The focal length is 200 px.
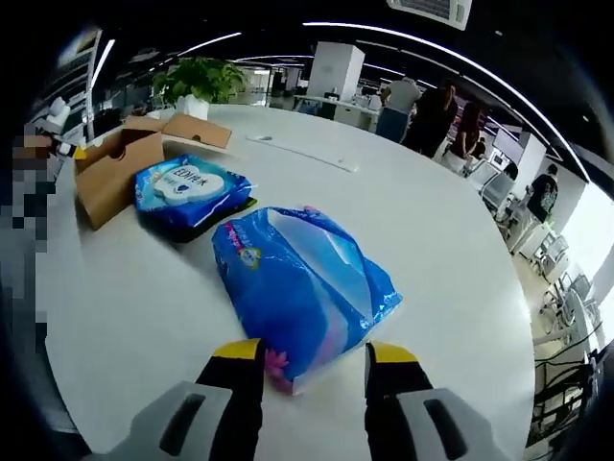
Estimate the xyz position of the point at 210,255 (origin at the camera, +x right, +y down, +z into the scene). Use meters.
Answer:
(-0.101, 0.008, 0.181)

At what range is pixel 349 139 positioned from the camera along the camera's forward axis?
1.997ft

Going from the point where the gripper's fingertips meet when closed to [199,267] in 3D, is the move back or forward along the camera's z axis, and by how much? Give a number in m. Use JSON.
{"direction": "forward", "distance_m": 0.041}

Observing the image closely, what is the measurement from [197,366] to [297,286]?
0.10 m

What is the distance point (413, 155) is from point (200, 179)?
0.80 metres

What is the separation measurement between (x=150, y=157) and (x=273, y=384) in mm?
324

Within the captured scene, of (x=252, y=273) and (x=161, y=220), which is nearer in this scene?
(x=252, y=273)

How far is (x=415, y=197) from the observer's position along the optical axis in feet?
1.23

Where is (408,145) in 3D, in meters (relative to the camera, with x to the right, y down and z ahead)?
(1.174, -1.273, 2.102)

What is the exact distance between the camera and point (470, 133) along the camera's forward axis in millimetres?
1687

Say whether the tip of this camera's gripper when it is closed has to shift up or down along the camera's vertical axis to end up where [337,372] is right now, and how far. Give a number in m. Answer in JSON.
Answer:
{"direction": "down", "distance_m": 0.036}

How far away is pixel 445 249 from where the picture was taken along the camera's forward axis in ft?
0.88

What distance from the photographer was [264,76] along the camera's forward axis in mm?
4144

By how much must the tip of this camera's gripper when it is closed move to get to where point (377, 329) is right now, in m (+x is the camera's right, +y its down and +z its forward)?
(0.044, 0.016, 0.032)

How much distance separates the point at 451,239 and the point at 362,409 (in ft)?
0.99

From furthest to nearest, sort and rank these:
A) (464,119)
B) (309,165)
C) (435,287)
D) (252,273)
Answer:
(464,119)
(309,165)
(435,287)
(252,273)

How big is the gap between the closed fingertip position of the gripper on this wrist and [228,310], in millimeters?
82

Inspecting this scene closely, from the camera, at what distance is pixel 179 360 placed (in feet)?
0.35

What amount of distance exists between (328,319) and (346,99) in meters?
5.70

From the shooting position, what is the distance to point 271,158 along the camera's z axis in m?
0.37

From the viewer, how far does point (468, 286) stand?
0.716ft

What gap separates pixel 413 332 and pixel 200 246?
22.5 centimetres

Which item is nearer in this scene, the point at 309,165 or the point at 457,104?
the point at 309,165

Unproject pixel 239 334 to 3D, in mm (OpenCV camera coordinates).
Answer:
(-56, 65, 136)

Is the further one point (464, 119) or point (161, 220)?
point (464, 119)

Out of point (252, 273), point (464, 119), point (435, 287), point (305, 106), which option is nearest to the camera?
point (252, 273)

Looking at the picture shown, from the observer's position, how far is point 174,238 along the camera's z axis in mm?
172
